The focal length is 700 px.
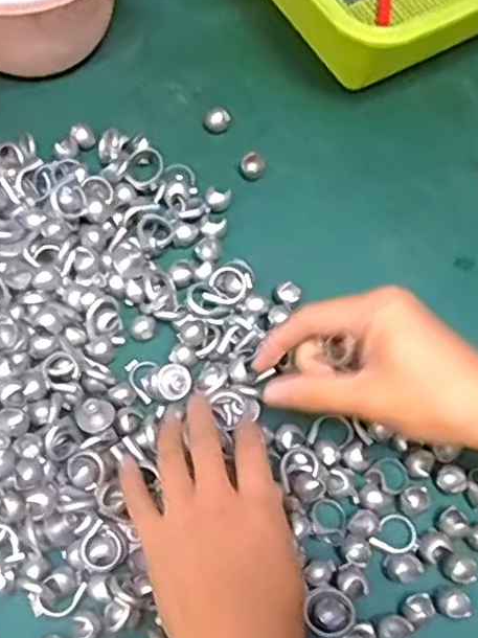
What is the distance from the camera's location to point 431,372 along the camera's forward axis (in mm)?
327

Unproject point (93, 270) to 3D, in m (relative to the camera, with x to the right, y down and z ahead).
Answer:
(-0.089, -0.028, 0.426)

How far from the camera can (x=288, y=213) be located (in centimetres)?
47.5

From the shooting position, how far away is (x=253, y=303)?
16.95 inches

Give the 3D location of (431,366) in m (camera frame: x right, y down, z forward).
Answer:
(0.087, 0.023, 0.327)

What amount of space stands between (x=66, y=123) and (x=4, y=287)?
0.140m

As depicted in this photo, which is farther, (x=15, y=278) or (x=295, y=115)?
(x=295, y=115)

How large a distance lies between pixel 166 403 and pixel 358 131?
9.34 inches

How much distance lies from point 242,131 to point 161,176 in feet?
0.232

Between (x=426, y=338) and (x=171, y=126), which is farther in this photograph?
(x=171, y=126)

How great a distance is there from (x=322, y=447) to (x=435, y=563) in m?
0.086

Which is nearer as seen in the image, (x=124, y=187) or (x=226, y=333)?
(x=226, y=333)

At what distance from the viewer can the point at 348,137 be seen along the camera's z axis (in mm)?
505

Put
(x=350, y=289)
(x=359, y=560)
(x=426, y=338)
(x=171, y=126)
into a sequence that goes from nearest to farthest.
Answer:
(x=426, y=338) → (x=359, y=560) → (x=350, y=289) → (x=171, y=126)

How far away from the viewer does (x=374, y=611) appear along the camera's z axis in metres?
0.363

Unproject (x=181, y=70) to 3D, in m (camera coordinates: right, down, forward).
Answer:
(-0.043, -0.174, 0.527)

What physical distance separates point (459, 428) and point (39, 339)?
0.229 metres

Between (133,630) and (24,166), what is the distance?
0.951 feet

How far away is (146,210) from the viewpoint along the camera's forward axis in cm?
45.1

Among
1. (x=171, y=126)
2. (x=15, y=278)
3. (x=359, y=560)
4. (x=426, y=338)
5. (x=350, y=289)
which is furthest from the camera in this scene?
(x=171, y=126)

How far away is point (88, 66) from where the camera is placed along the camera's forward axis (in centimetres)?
50.8

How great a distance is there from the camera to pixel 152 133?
0.496m

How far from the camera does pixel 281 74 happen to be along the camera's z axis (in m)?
0.530
